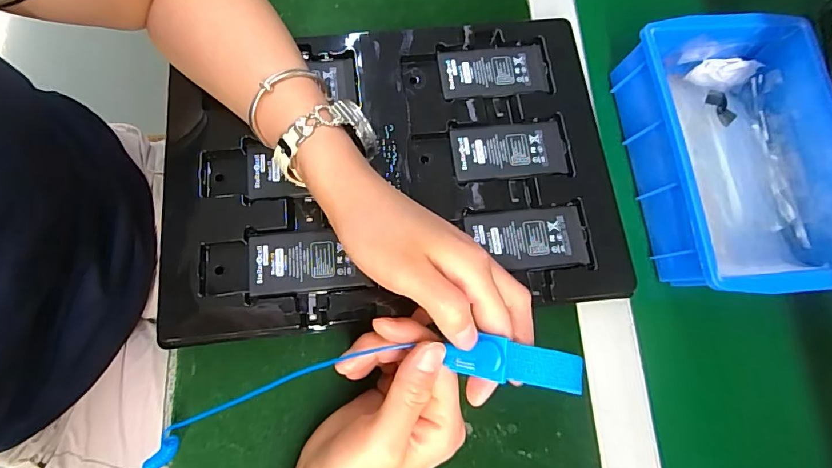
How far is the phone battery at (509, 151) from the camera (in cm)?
34.8
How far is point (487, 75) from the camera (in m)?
0.365
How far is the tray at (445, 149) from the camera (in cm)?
34.7
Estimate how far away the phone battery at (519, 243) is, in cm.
32.7
